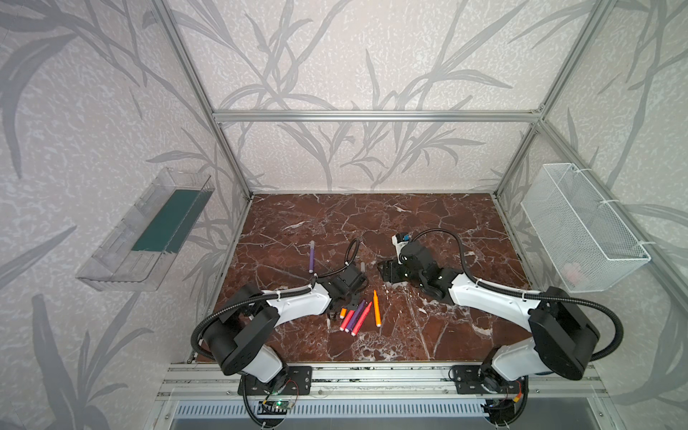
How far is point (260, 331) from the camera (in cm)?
44.2
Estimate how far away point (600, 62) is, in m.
0.755
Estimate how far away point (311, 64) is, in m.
0.853
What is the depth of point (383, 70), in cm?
86.7
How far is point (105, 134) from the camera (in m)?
0.585
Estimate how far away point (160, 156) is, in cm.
74.2
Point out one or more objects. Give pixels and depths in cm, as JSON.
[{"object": "purple highlighter pen", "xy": [311, 263], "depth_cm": 99.1}, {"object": "yellow orange highlighter pen", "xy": [376, 306], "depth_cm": 88.4}, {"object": "white wire mesh basket", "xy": [595, 250], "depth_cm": 62.4}, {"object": "circuit board with wires", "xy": [264, 407], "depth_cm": 72.7}]
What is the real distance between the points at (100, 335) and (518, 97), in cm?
137.2
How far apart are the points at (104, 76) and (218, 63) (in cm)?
33.1
